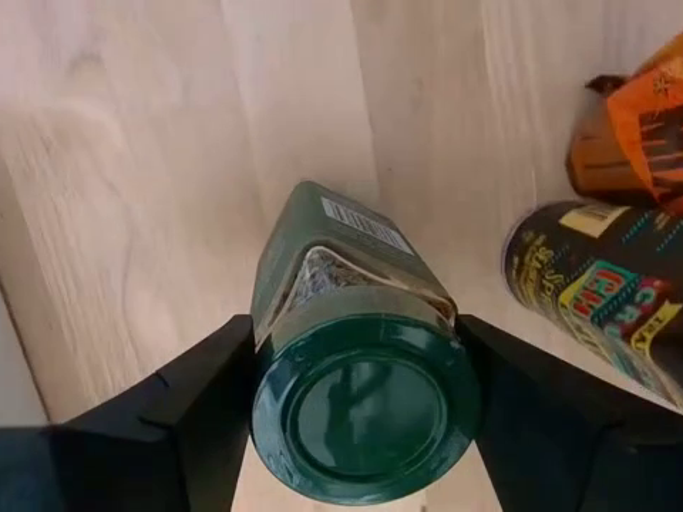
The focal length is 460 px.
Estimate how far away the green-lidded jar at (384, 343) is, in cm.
8.7
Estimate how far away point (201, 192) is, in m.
0.183
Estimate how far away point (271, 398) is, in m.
0.083
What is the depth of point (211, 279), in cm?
19.1
